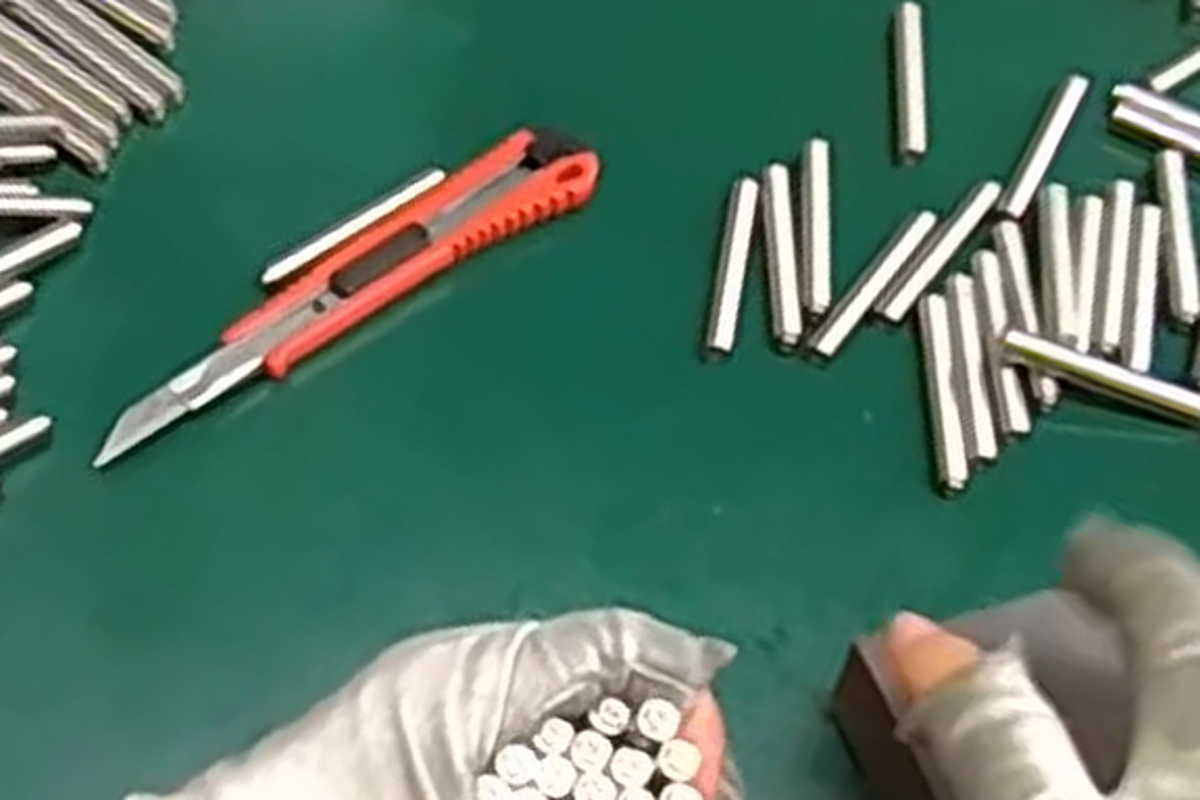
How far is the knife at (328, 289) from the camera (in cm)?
42.1
